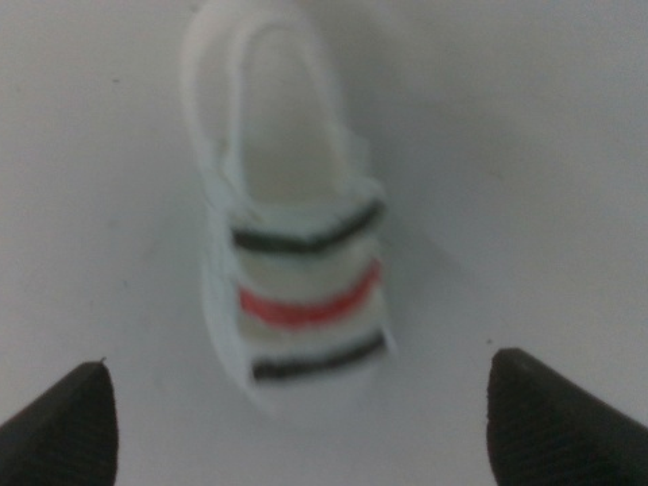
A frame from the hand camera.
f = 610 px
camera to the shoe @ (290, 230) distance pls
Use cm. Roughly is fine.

Roughly 17 cm.

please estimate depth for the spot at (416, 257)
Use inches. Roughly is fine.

Somewhere near 8 in.

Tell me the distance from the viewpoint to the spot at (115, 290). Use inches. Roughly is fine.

That's 7 in.

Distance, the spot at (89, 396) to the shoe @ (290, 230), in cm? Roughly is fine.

Around 8 cm.

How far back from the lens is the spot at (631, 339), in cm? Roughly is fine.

Roughly 24 cm from the viewpoint.

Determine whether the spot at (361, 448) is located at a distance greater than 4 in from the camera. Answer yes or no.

Yes.

